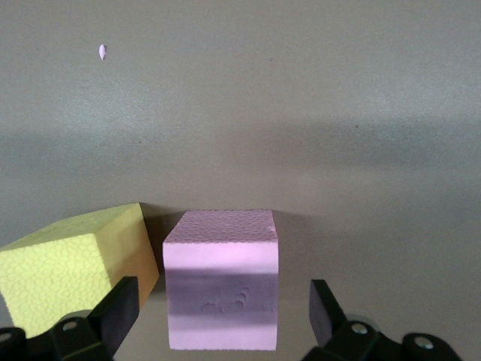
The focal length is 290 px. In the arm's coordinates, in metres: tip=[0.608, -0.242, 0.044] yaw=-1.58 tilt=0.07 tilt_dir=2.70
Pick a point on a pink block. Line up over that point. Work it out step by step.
Pink block: pixel (221, 253)
Spot straight below the gripper: (224, 293)
Error right in the picture ≈ 0.000 m
Error up in the picture ≈ 0.028 m
Picture right, in the arm's axes = (cos(yaw), sin(yaw)) = (cos(-1.58), sin(-1.58)) = (-0.009, -1.000)
Picture up, in the arm's axes = (-sin(yaw), cos(yaw)) = (1.000, -0.009)
Move = error right × picture right + error up × picture up = 0.000 × (-0.009, -1.000) + 0.028 × (1.000, -0.009) = (0.028, 0.000) m
New position = tip + move = (0.608, -0.242) + (0.028, 0.000) = (0.636, -0.242) m
Distance to move = √(0.028² + 0.000²) = 0.028 m
Already lined up (within 0.02 m)? 0.028 ≥ 0.02, so no
